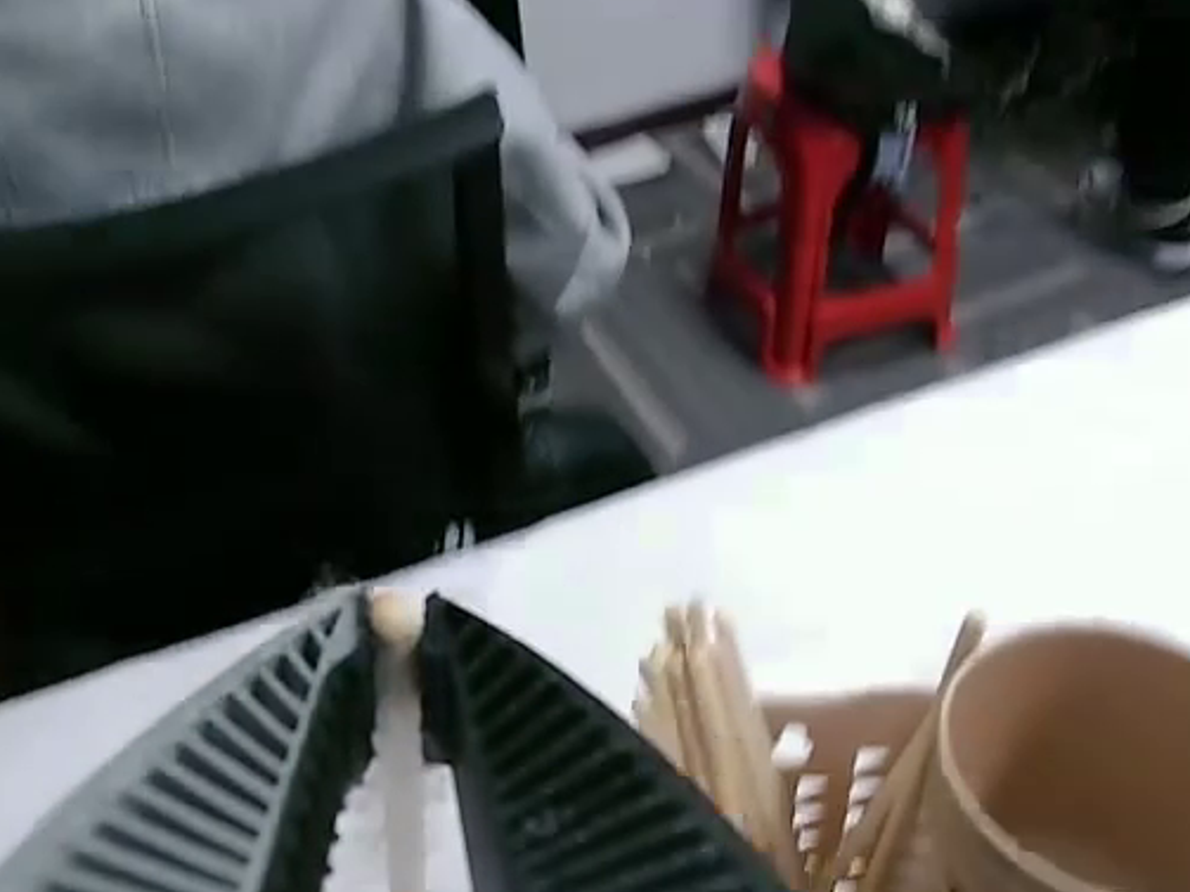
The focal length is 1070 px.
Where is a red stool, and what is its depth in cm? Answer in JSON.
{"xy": [793, 304], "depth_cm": 162.5}
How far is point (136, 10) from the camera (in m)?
0.626
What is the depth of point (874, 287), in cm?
167.8
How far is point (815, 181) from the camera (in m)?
1.425
